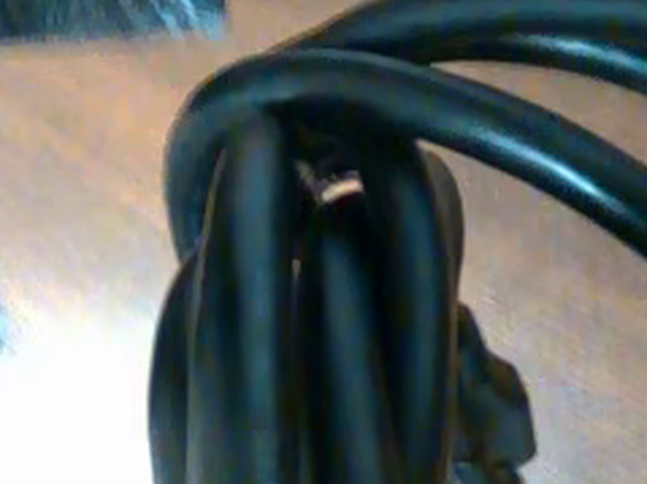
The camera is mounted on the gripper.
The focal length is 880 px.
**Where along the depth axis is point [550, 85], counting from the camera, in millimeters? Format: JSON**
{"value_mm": 246}

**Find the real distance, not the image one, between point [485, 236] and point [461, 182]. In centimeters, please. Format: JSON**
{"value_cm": 2.0}

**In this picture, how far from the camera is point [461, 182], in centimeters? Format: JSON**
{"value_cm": 25.8}

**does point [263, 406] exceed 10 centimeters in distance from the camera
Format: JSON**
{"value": false}

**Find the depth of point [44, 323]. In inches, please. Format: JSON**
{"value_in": 15.5}

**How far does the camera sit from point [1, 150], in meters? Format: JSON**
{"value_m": 0.479}

